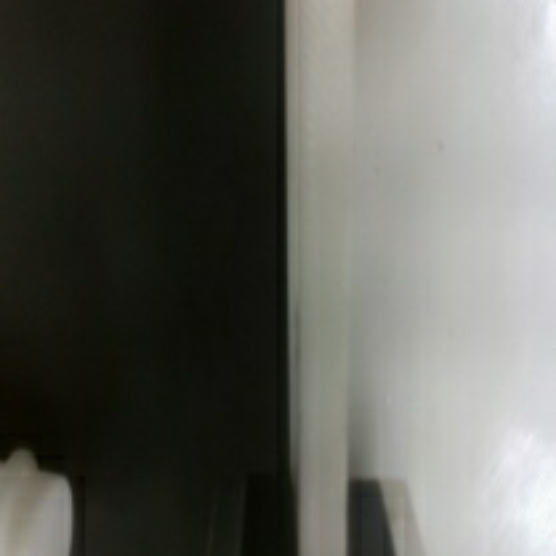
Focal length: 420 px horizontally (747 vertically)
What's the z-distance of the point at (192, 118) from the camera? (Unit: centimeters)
9.5
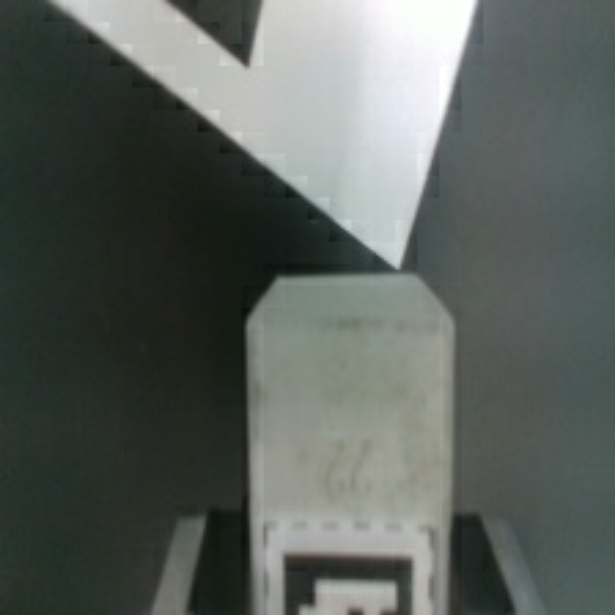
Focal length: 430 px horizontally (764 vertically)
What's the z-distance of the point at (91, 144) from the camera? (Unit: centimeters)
11.0
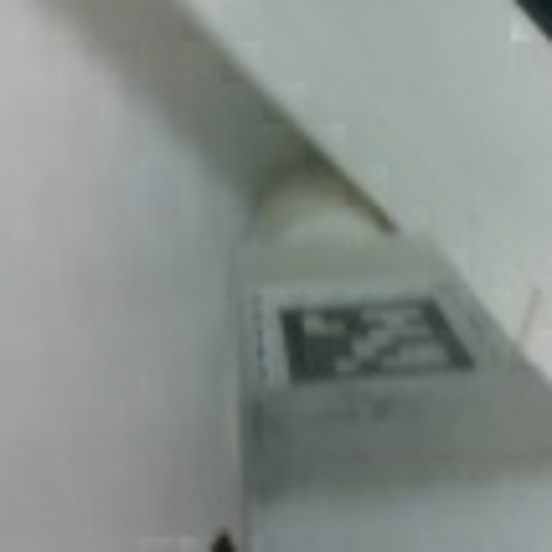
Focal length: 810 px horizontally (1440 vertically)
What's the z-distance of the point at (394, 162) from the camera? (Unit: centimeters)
12.9
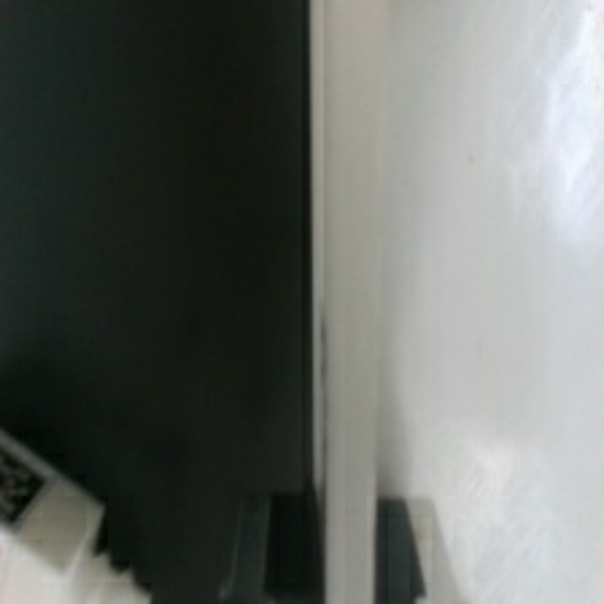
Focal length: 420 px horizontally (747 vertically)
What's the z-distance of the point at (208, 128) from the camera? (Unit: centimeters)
15.5
